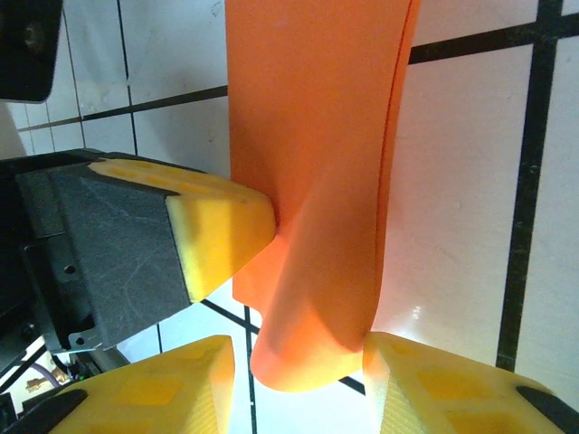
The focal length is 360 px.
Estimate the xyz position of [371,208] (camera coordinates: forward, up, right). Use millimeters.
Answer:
(100, 3, 23)

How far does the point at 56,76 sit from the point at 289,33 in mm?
281

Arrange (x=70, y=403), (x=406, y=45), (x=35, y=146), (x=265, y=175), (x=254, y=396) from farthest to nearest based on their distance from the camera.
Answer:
1. (x=35, y=146)
2. (x=254, y=396)
3. (x=265, y=175)
4. (x=406, y=45)
5. (x=70, y=403)

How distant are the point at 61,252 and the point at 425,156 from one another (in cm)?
11.1

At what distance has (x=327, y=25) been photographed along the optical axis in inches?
4.00

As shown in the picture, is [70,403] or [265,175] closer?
[70,403]

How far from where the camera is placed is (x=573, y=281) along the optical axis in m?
0.07

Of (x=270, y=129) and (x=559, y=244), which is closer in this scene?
(x=559, y=244)

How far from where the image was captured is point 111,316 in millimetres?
111

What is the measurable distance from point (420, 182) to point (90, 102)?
249 millimetres

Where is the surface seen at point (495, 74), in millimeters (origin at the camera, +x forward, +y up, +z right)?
(75, 31, 44)

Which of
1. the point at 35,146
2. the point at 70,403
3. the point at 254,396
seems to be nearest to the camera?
the point at 70,403

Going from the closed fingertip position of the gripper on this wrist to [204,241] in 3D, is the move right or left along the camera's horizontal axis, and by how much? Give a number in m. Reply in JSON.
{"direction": "left", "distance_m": 0.028}

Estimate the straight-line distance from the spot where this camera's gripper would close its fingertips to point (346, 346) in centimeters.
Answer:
2.4

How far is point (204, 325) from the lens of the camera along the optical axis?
190mm

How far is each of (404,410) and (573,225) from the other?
49mm

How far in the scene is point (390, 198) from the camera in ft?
0.32

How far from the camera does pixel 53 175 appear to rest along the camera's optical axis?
99 mm

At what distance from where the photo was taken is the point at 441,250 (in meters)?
0.09

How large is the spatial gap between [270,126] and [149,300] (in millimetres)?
70

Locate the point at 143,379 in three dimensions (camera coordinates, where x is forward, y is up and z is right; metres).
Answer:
(0.071, -0.032, -0.029)

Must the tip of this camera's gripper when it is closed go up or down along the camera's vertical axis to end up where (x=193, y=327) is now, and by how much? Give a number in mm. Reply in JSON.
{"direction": "down", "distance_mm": 26}

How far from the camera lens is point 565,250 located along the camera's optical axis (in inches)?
2.82

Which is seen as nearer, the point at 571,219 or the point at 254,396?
the point at 571,219

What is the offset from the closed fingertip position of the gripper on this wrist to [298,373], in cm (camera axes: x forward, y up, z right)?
(2.3, -1.6, 0.1)

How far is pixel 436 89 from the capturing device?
0.275ft

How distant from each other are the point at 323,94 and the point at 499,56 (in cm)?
4.8
